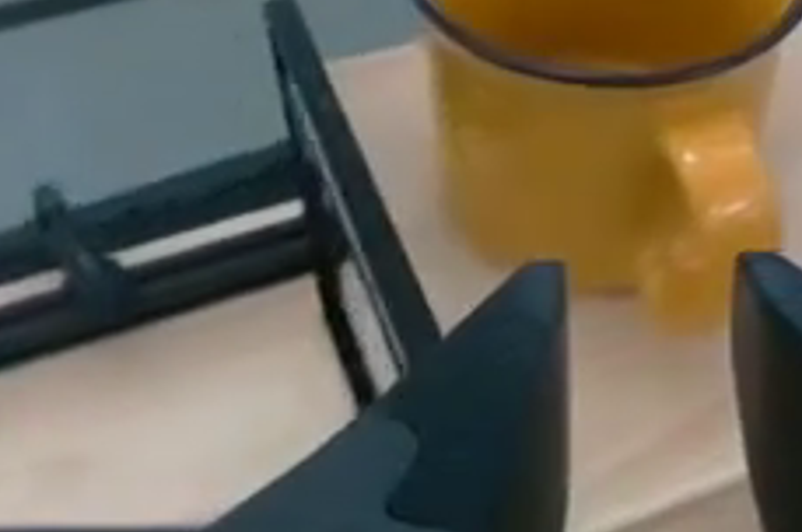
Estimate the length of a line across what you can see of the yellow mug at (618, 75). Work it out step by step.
Actual size ≈ 8.5 cm
Edge pixels: (432, 48), (764, 97)
Apparent size = √((764 − 432)² + (97 − 48)²) = 336 px
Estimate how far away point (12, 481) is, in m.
0.449
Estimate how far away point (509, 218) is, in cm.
31.8
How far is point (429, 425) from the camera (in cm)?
7.1
